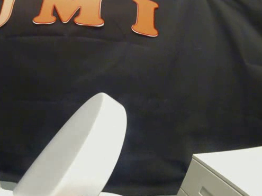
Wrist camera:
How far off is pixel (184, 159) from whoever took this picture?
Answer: 124 centimetres.
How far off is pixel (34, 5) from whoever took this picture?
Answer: 81 centimetres.
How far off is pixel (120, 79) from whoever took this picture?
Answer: 103 centimetres.
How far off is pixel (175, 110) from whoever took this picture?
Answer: 115 centimetres.
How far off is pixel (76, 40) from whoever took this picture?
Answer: 93 centimetres.
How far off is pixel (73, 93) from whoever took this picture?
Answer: 98 centimetres.
